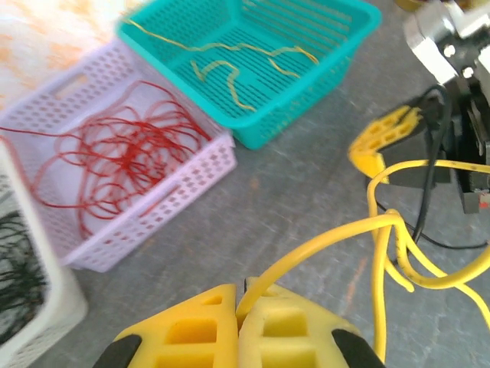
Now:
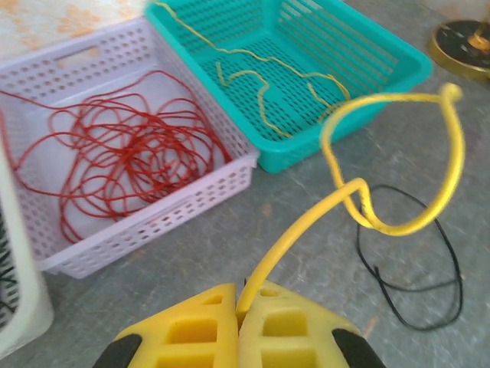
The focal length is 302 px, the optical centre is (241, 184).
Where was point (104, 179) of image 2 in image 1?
[110, 186]
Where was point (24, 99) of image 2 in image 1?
[33, 133]
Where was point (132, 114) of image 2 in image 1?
[125, 125]
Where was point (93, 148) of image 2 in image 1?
[97, 162]
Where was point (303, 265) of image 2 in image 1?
[293, 225]
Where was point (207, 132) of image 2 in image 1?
[191, 125]
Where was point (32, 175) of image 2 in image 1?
[50, 195]
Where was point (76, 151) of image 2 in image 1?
[84, 167]
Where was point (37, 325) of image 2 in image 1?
[73, 312]
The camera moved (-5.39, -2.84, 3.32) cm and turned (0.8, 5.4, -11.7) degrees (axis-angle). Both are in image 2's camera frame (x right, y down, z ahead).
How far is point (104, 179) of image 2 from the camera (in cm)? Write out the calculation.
Match in image 1: (110, 186)
Lens distortion: small
Corrected for the turn = (110, 186) rotated by (-0.8, -5.4, 11.7) degrees = (77, 160)
Parallax in x = 77 - 104 = -27 px
Pixels from centre = 77 - 241 = -164 px
Depth = (focal length × move right - pixels from centre × move ahead) / parallax = (302 × (-5.39) - (-164) × 3.32) / (-27) = (-1627.78 - (-544.48)) / (-27) = -1083.3 / (-27) = 40.1 cm
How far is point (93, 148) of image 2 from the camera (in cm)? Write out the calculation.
Match in image 1: (97, 162)
Lens distortion: small
Corrected for the turn = (97, 162) rotated by (-0.8, -5.4, 11.7) degrees = (68, 132)
Parallax in x = 68 - 93 = -25 px
Pixels from centre = 68 - 241 = -173 px
Depth = (focal length × move right - pixels from centre × move ahead) / parallax = (302 × (-5.39) - (-173) × 3.32) / (-25) = (-1627.78 - (-574.36)) / (-25) = -1053.42 / (-25) = 42.1 cm
